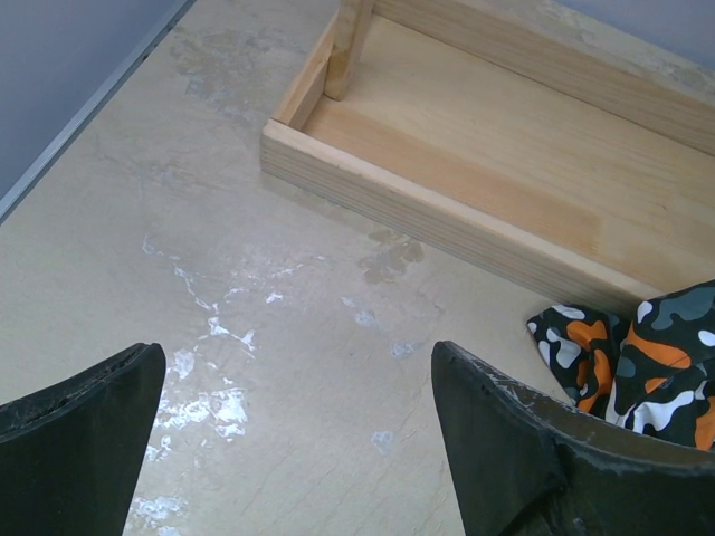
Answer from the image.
Operator: how far away is the point at 257,238 from the camera in this shot
(1) 0.39 m
(2) 0.78 m
(3) 0.19 m
Robot: 1
Operator: camera to the point at 293,479 distance pls
(1) 0.18 m
(2) 0.32 m
Robot: 2
Operator: Compared with the point at 523,507, is the point at 625,395 farther from the camera?
(1) No
(2) Yes
Robot: 2
Operator: Q: distance between the point at 257,238 and the point at 303,279?
(1) 0.05 m
(2) 0.03 m
Robot: 1
